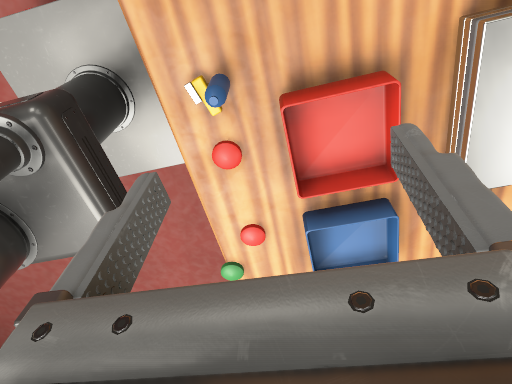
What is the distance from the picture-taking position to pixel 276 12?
367 mm

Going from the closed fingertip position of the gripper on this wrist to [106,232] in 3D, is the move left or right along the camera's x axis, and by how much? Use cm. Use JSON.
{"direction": "left", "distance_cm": 6.4}

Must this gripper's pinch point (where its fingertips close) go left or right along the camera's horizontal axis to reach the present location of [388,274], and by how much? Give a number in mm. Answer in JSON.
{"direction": "right", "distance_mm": 20}

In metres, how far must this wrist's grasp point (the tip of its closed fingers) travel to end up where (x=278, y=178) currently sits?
0.340

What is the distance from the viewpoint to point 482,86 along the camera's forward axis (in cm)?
36.0

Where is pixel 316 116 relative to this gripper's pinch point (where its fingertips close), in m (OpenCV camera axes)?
(0.076, -0.091, 0.279)

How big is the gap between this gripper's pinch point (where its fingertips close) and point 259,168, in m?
0.330

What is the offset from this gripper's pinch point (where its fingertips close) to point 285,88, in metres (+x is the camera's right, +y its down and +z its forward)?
(0.032, -0.124, 0.262)

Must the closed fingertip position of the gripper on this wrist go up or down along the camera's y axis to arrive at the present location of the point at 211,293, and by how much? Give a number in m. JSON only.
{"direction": "down", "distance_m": 0.034}

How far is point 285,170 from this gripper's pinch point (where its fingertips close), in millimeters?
334

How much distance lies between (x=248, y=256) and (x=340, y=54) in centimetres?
36.9

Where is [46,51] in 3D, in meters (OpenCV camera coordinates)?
(-0.557, -0.373, 0.845)

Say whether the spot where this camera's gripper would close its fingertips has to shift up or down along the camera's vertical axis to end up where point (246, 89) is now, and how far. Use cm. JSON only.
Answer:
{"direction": "up", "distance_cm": 12.3}

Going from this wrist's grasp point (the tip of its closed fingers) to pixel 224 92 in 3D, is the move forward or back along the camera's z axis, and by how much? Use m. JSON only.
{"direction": "forward", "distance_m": 0.211}

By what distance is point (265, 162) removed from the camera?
1.567 feet

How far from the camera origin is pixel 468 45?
1.182ft

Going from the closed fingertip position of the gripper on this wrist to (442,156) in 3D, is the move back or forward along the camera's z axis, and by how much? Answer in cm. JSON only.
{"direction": "back", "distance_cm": 4.4}

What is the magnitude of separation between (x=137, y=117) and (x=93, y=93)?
0.174 metres

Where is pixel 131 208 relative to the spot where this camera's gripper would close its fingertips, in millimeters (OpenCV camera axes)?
(-59, 19, -19)

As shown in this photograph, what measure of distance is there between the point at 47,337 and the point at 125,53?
0.921 metres
